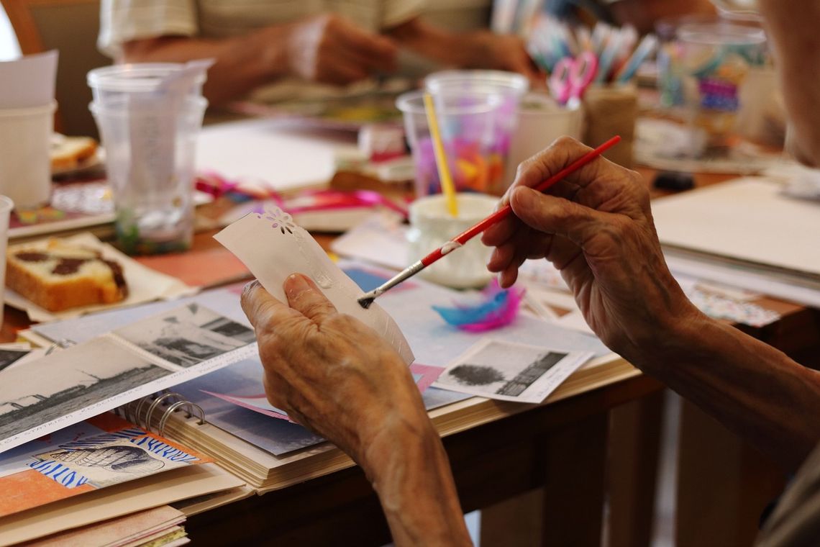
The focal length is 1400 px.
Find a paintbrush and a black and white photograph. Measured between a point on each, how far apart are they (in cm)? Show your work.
Paintbrush: at (479, 227), depth ≈ 80.1 cm
Black and white photograph: at (510, 371), depth ≈ 82.7 cm
Difference in the image plane ≈ 8.7 cm
Depth difference = 82.7 - 80.1 = 2.6 cm
Distance = √(difference in the image plane² + depth difference²) = √(8.7² + 2.6²) = 9.1 cm
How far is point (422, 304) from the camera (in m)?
0.919
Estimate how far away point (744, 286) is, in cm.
97.2
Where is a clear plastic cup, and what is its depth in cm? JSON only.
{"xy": [152, 170], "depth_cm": 101.8}
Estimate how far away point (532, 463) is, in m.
0.861
